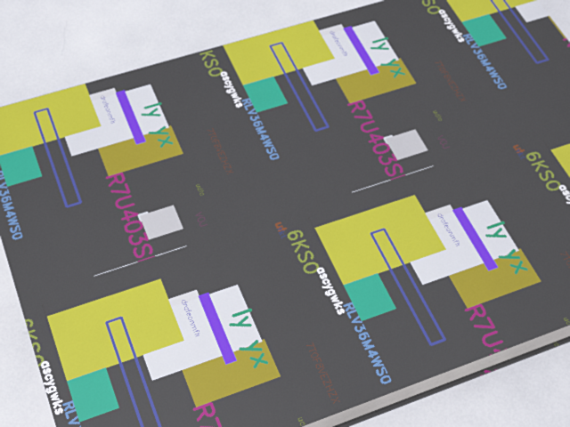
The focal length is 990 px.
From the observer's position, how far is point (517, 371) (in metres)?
0.30

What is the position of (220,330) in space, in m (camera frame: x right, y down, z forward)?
(-0.019, 0.034, 0.289)

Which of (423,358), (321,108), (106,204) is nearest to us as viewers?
(423,358)

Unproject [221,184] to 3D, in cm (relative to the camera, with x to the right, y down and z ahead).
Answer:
(-2.1, -0.9, 31.9)

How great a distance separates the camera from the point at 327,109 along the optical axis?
33.7 cm

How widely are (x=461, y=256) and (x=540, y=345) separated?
1.43 inches

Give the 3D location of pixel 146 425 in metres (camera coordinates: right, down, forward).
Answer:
(-0.038, 0.059, 0.272)

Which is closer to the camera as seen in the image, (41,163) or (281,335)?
(281,335)

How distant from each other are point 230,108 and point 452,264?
0.09 m

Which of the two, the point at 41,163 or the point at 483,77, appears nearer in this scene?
the point at 41,163

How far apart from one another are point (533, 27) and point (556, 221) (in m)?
0.09

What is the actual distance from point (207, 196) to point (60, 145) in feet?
0.17

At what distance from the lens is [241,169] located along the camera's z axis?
322 mm

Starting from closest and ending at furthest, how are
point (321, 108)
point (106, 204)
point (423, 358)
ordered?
point (423, 358)
point (106, 204)
point (321, 108)

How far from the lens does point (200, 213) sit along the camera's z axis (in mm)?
312

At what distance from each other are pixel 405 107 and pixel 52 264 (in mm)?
130

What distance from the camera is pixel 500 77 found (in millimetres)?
347

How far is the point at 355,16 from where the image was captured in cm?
36.3

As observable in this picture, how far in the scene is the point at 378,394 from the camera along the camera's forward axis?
0.916 feet

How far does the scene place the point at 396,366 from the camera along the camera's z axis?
0.933 feet

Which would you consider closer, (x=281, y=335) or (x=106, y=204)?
(x=281, y=335)

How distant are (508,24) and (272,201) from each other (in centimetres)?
11.8

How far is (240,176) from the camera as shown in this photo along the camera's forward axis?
321mm
